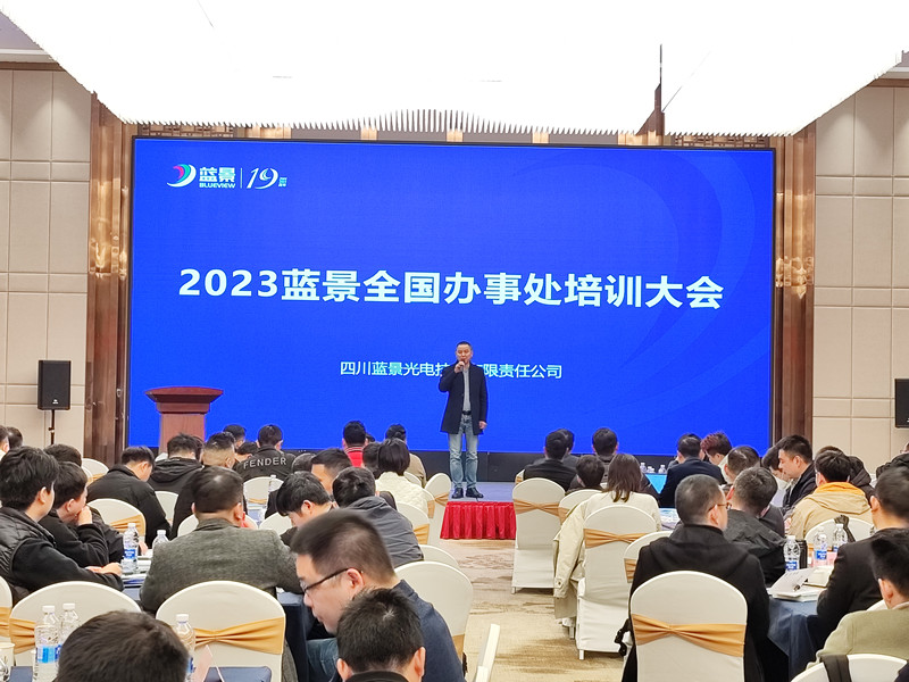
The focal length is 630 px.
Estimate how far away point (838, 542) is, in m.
2.966
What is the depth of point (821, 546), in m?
2.946
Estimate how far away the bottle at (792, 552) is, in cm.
273.0
